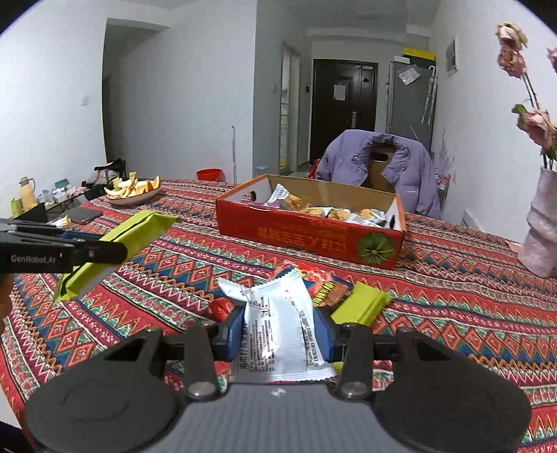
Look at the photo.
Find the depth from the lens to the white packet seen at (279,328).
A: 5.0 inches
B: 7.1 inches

A

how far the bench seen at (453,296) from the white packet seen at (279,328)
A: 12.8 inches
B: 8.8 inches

A

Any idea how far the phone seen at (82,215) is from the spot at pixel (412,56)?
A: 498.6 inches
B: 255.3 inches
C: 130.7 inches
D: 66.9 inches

C

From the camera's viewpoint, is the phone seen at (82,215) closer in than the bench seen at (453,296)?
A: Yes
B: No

B

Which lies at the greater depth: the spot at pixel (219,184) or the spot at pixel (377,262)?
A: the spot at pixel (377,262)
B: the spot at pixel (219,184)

B

